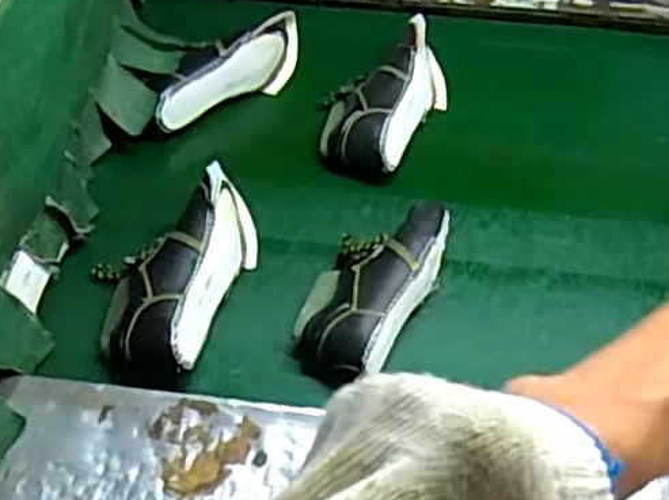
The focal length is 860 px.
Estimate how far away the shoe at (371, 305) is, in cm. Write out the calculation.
Edge pixels: (430, 200), (313, 378)
True size parallel to the image plane ≈ 25.7 cm
Size in pixels = √((430 - 313)² + (378 - 200)²) = 213 px
Depth = focal length · true size / size in pixels = 860 · 25.7 / 213 = 103.8 cm
